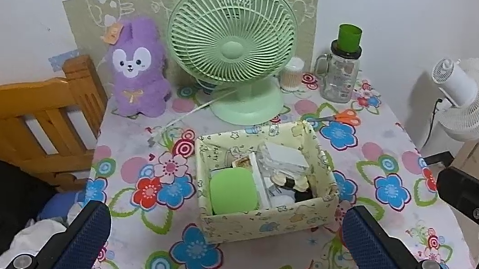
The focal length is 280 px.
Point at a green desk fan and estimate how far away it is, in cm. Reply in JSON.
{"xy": [233, 28], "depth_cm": 40.0}
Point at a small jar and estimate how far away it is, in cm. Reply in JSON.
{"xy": [291, 75], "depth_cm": 65.0}
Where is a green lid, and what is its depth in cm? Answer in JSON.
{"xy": [349, 35], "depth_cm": 52.3}
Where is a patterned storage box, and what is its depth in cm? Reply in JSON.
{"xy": [215, 151], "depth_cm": 47.5}
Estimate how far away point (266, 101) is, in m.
0.627
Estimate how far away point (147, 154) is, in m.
0.563
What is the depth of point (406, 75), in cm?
79.5
